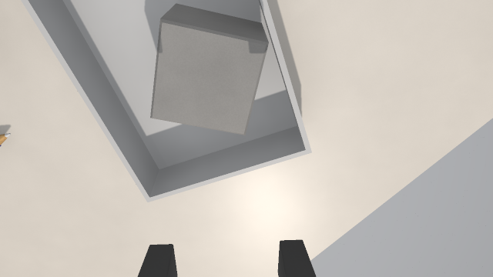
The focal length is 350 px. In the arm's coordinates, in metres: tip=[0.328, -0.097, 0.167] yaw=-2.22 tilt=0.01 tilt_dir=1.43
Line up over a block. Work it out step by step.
Block: pixel (207, 68)
Going straight down, the gripper lands at: (230, 118)
Error right in the image ≈ -0.010 m
Error up in the image ≈ 0.056 m
Image right, in the arm's axes = (cos(yaw), sin(yaw)) = (cos(-2.22), sin(-2.22)) = (-0.605, -0.797)
Image up, in the arm's axes = (-sin(yaw), cos(yaw)) = (0.797, -0.605)
Move = error right · image right + error up · image up = -0.010 · (-0.605, -0.797) + 0.056 · (0.797, -0.605) = (0.051, -0.026) m
New position = tip + move = (0.328, -0.097) + (0.051, -0.026) = (0.379, -0.123) m
Distance to move = √(0.051² + (-0.026)²) = 0.057 m
Lined up before the move (within 0.02 m)? 0.057 ≥ 0.02, so no
